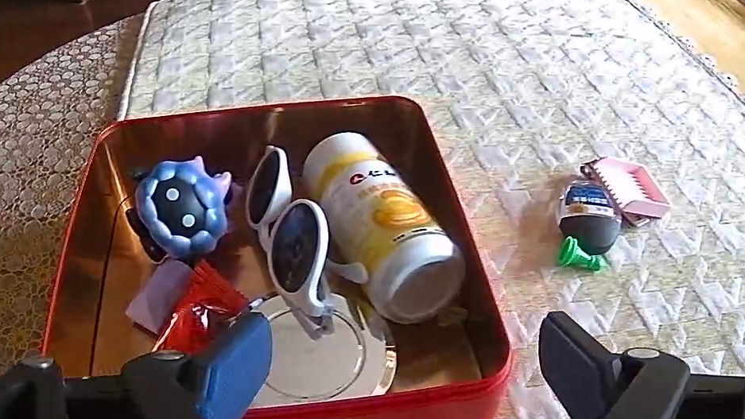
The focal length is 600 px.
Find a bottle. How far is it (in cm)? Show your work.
Pixel: (380, 226)
Opposite edges: (337, 261), (417, 197)
Span in pixels = sqrt((417 - 337)**2 + (261 - 197)**2) = 102 px
True span ~ 4.6 cm
Distance = focal length * true span / span in pixels = 600 * 4.6 / 102 = 27.1 cm
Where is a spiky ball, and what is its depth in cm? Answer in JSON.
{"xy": [182, 207], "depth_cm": 27.1}
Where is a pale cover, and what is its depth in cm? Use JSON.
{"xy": [492, 48], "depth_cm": 50.4}
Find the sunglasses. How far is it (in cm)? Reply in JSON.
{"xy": [292, 235], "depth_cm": 26.3}
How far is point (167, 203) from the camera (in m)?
0.27
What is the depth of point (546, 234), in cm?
34.1
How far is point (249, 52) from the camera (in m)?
0.48
